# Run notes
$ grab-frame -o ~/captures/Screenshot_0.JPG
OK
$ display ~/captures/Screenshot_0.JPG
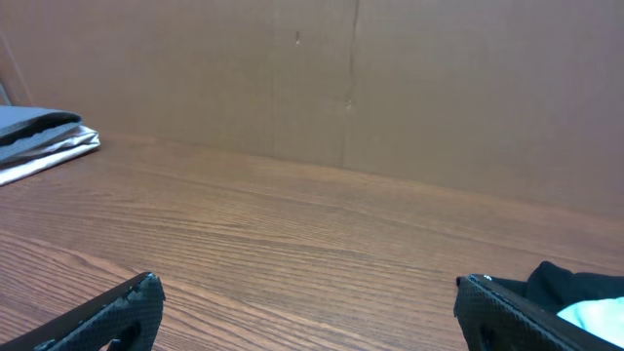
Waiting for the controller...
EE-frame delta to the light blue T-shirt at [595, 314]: Right 26.7 centimeters, then down 17.1 centimeters, then forward 14.4 centimeters
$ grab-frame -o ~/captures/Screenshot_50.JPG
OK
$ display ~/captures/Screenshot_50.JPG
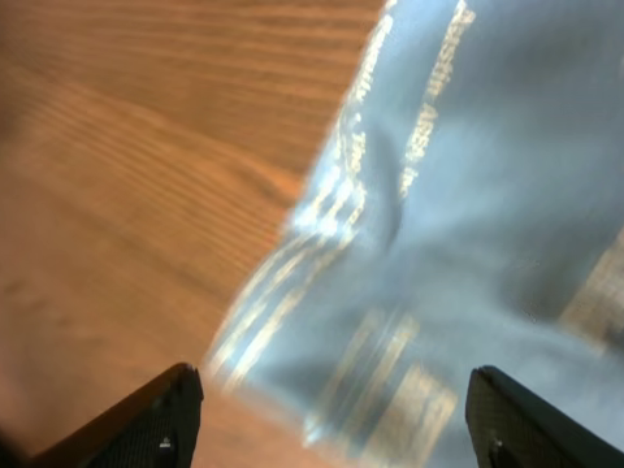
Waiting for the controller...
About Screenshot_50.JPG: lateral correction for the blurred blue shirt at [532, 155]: Right
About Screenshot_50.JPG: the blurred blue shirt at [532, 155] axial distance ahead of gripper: 6.4 centimeters
